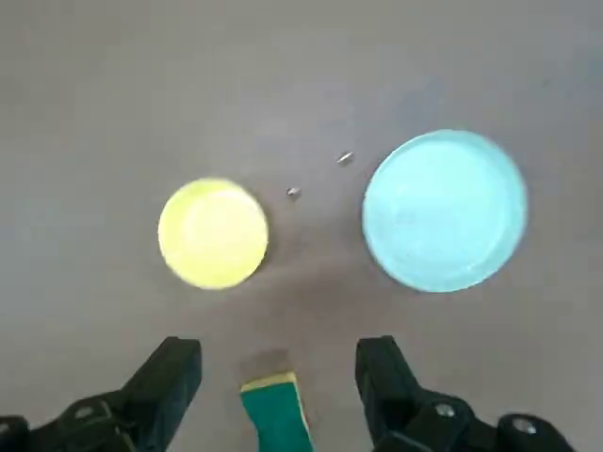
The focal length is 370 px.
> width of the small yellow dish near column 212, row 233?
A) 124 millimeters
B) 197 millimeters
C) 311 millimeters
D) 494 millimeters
A) 124 millimeters
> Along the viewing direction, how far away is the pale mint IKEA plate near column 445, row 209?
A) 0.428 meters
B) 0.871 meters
A) 0.428 meters
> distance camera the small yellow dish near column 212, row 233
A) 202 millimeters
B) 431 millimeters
B) 431 millimeters
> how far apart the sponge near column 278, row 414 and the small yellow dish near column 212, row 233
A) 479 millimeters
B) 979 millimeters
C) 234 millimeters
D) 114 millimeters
C) 234 millimeters
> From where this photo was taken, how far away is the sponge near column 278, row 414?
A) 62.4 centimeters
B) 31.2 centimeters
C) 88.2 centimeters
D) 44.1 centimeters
D) 44.1 centimeters
